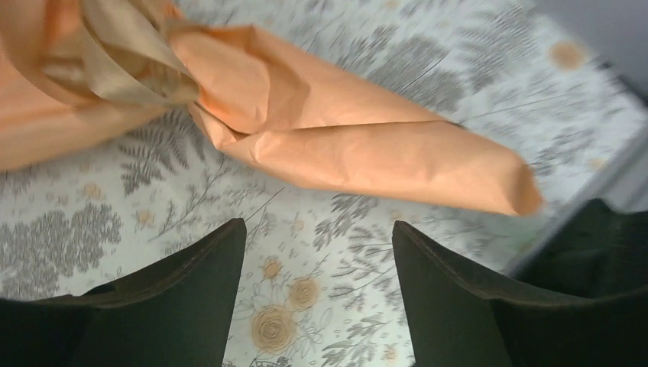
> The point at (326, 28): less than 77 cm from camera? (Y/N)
Y
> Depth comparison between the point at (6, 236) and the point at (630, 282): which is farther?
the point at (6, 236)
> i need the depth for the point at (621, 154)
37 cm
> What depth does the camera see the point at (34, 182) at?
31 cm
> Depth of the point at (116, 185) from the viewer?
32 cm
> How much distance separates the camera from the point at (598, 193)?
36 cm
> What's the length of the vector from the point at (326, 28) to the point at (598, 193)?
36 cm
